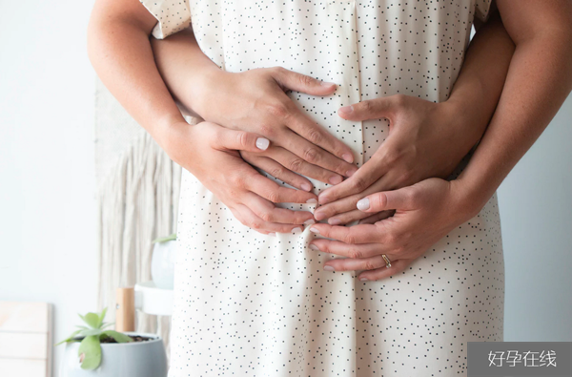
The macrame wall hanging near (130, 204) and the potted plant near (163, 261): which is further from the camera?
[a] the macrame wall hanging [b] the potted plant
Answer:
[a]
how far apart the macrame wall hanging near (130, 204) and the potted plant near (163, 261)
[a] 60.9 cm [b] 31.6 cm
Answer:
[b]
